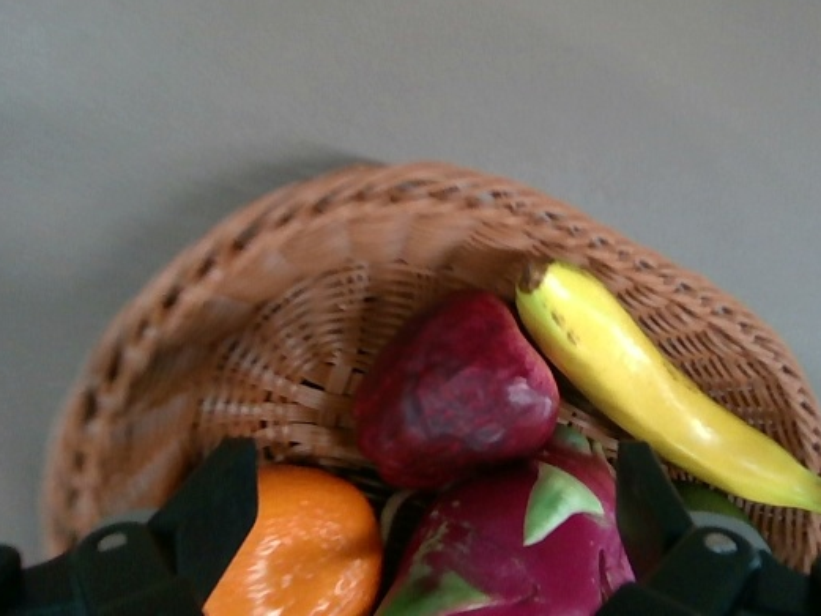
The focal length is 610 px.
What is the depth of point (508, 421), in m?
0.223
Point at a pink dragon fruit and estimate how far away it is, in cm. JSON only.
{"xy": [517, 538], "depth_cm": 20.7}
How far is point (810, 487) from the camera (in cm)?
26.7
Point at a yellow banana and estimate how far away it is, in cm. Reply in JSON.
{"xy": [659, 396], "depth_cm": 25.7}
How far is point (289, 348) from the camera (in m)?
0.246
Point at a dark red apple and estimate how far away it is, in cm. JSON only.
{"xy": [454, 388], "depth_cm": 21.9}
